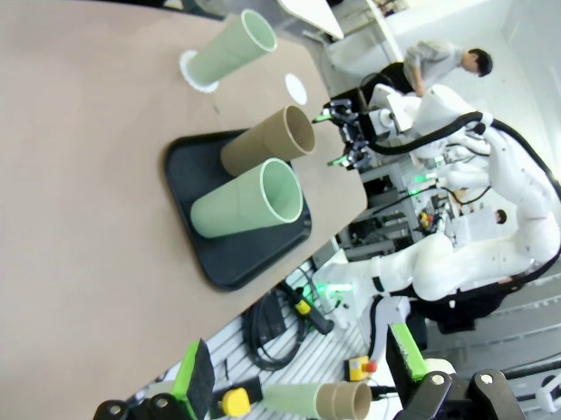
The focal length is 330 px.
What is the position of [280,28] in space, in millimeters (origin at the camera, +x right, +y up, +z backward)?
(-1, 840, -1371)

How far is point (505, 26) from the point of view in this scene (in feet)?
9.831

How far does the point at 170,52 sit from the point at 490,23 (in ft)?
13.569

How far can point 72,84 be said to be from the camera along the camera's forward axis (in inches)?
14.94

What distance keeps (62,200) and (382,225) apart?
2.593m

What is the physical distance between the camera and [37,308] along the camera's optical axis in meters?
0.287

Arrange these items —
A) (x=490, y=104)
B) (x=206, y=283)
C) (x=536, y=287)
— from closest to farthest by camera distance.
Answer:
(x=206, y=283), (x=536, y=287), (x=490, y=104)

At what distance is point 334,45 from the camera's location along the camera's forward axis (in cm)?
362.9

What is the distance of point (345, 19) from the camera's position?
3.453 metres

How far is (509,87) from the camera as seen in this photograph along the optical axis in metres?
3.216

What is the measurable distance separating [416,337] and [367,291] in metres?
1.633

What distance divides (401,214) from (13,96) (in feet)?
8.714

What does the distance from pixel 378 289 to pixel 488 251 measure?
0.351 m

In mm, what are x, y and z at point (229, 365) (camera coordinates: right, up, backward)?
(-110, -336, -656)

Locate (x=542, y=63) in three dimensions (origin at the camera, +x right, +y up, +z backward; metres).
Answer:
(3.000, 1.702, -2.651)

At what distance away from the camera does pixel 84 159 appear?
379 millimetres

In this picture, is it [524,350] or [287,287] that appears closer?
[287,287]

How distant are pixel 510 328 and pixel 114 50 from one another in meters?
4.091

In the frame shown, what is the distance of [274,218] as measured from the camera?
40.8 centimetres

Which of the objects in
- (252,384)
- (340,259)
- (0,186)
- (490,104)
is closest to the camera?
(0,186)

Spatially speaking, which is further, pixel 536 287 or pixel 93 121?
pixel 536 287

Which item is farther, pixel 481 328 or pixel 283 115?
pixel 481 328

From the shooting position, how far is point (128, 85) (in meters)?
0.457
